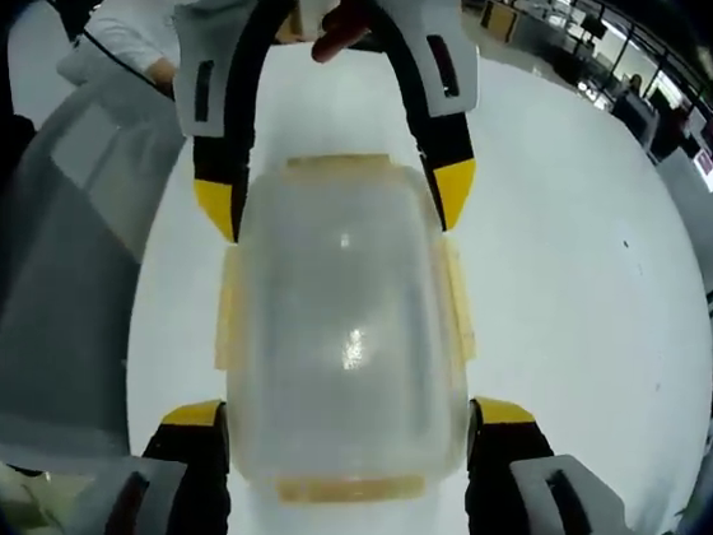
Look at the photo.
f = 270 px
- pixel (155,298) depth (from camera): 19 cm.
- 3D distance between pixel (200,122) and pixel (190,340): 16 cm.
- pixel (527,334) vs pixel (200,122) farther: Pixel (527,334).
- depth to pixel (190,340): 17 cm.
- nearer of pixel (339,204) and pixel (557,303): Pixel (339,204).
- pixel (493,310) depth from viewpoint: 19 cm.
